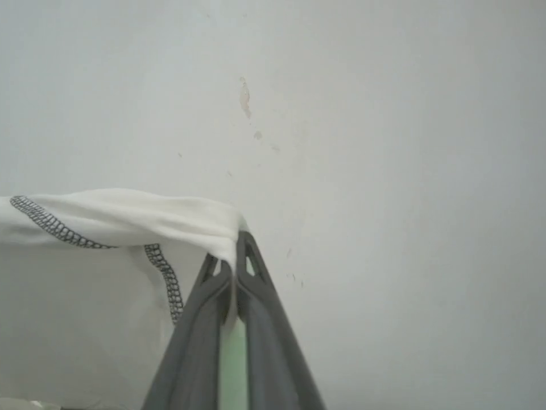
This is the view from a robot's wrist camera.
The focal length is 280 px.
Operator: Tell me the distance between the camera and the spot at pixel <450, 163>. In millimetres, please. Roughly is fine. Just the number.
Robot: 564
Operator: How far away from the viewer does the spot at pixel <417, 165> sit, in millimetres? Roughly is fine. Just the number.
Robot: 575
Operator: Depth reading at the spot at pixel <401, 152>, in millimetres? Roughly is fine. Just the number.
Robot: 578
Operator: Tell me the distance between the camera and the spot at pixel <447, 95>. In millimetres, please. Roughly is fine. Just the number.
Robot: 562
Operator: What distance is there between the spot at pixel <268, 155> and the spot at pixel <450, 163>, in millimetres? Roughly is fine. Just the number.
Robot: 340
